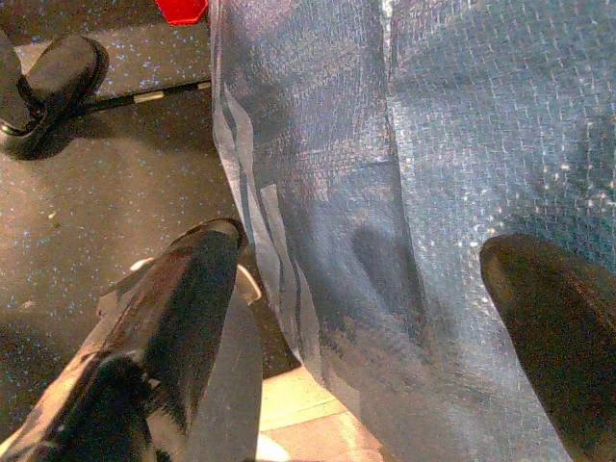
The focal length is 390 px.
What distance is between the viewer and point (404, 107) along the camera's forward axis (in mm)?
125

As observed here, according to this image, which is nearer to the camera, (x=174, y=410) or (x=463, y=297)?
(x=174, y=410)

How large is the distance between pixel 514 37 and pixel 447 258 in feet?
0.212

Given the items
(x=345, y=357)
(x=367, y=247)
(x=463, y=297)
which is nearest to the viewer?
(x=463, y=297)

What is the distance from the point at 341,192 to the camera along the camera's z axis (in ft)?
0.597

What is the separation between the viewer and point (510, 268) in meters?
0.093

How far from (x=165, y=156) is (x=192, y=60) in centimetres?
14.7

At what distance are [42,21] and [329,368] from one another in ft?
1.963

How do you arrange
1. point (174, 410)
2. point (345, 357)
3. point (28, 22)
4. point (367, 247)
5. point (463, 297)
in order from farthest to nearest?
point (28, 22) → point (345, 357) → point (367, 247) → point (463, 297) → point (174, 410)

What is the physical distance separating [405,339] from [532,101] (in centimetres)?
10.9

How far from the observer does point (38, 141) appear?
0.539 metres

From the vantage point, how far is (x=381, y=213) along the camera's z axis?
0.154 meters

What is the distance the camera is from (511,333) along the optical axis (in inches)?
3.71

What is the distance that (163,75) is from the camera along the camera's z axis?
1.866ft

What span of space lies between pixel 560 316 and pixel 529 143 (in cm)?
4.4

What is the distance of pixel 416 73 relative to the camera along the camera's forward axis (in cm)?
11.8

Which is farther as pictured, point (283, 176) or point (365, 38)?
point (283, 176)

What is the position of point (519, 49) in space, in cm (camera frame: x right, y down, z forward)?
(5.0, -4.2, 9.3)

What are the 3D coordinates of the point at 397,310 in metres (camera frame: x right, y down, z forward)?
(0.039, 0.036, 0.167)

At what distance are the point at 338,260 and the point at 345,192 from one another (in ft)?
0.141

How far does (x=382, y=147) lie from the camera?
14.1 centimetres

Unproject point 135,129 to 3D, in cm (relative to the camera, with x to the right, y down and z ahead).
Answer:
(-25.9, -14.5, 57.9)

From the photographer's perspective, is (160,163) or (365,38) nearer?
(365,38)
